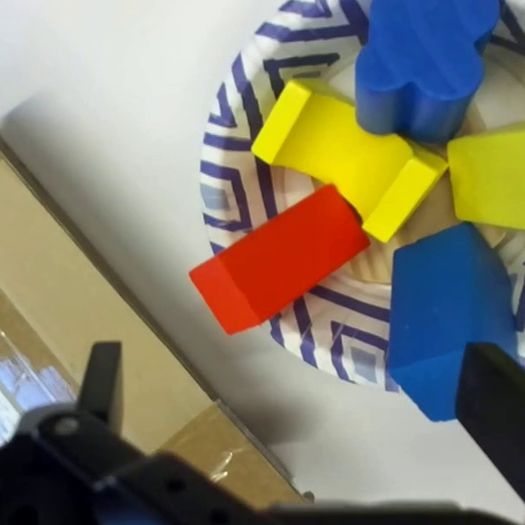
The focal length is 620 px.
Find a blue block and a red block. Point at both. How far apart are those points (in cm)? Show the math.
Blue block: pixel (451, 312), depth ~ 19.3 cm
Red block: pixel (296, 248), depth ~ 22.5 cm
Gap in the image plane ~ 4.7 cm
Depth gap = 22.5 - 19.3 = 3.2 cm
Straight-line distance = sqrt(gap in the image plane**2 + depth gap**2) = sqrt(4.7**2 + 3.2**2) = 5.7 cm
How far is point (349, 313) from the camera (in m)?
0.251
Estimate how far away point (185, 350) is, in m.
0.324
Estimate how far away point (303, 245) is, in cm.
22.6
